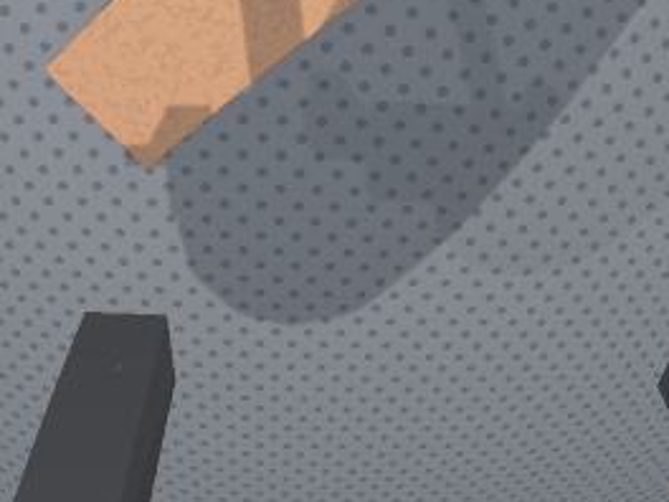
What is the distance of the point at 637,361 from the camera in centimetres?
45.4

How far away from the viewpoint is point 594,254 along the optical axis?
1.310 feet

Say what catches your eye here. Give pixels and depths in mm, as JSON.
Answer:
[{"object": "box", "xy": [206, 19], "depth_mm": 216}]

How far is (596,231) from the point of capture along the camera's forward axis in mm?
390

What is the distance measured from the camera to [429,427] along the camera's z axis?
1.563 feet

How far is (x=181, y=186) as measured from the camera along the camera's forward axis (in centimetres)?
35.8

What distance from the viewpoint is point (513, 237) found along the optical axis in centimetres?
38.9
